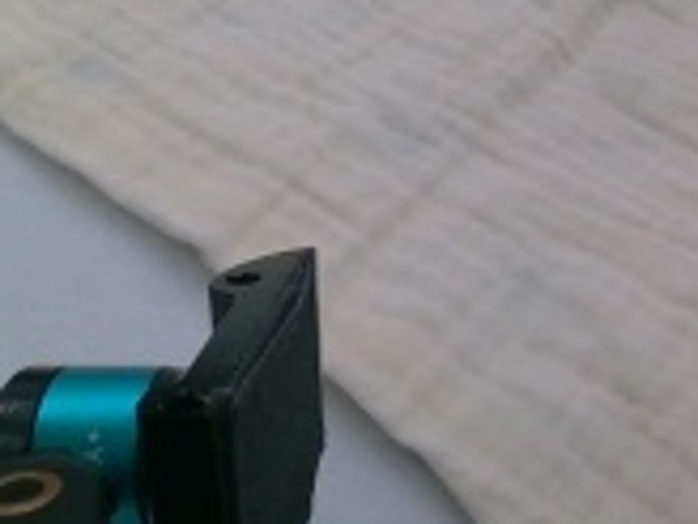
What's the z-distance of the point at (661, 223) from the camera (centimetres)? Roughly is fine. around 19 centimetres
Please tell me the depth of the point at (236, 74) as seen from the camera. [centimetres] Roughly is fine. around 22 centimetres
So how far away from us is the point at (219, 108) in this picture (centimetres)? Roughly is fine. around 21 centimetres
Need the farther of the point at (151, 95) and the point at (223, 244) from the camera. the point at (151, 95)
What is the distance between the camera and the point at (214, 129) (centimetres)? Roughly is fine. around 21 centimetres
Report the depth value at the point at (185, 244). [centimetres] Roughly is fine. around 19 centimetres
